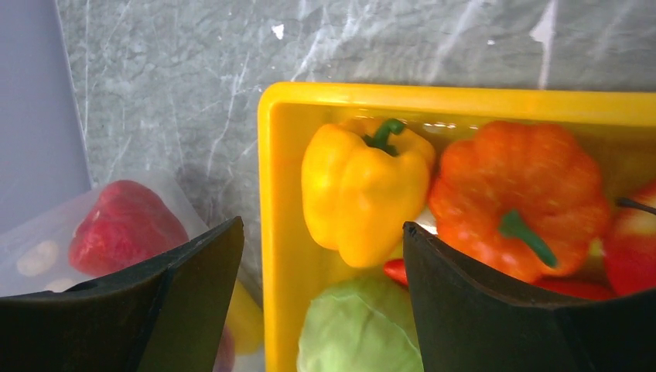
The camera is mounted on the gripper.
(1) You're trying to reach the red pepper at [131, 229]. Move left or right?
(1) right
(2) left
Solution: (2)
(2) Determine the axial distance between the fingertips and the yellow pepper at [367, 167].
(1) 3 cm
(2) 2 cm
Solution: (1)
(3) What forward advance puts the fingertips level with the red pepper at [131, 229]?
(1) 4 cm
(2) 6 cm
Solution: (2)
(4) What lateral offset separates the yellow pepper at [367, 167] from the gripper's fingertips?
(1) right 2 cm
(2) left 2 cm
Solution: (1)
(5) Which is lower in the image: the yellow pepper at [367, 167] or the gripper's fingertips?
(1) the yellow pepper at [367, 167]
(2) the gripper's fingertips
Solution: (2)
